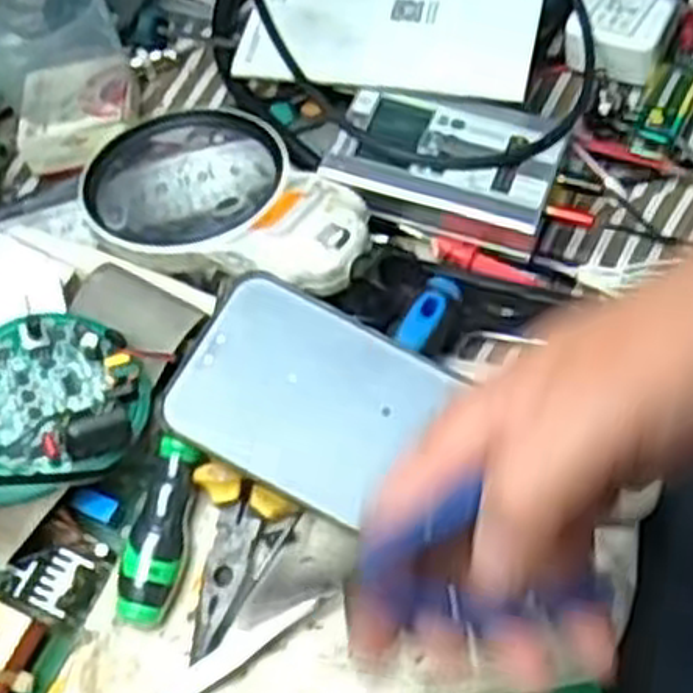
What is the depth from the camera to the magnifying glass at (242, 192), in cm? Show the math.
Edges: (82, 174), (369, 218)
True size parallel to the image plane ~ 13.3 cm
Size in the image = sqrt((369 - 82)**2 + (218 - 174)**2) = 290 px
Focal length ~ 1070 px
Distance = focal length * true size / size in the image = 1070 * 13.3 / 290 = 49.1 cm
